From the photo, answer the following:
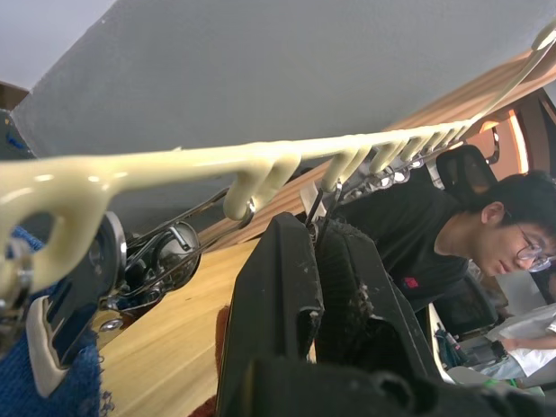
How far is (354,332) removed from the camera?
64 millimetres

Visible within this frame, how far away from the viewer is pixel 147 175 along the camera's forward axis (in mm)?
69

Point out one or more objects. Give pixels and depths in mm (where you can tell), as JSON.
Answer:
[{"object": "person", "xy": [495, 228], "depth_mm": 801}, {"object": "metal clip", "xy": [318, 205]}]

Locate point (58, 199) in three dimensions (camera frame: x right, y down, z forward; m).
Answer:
(-0.038, -0.001, 0.061)

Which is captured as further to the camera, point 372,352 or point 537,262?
point 537,262

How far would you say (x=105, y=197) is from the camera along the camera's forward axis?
0.217ft

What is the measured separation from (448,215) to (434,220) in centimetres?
3.6

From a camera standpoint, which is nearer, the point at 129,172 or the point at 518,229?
the point at 129,172

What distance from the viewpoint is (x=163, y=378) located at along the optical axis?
34.4 centimetres

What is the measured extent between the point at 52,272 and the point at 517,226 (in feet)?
2.965

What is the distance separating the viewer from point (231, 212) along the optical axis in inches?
3.33

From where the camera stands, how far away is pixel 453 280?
2.995ft

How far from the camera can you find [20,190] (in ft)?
0.183

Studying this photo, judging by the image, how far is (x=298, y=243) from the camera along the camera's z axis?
0.075 meters

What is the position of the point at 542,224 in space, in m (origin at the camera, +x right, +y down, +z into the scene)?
(0.561, 0.034, 0.739)

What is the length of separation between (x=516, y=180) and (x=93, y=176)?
0.946m

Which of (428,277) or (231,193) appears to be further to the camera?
(428,277)
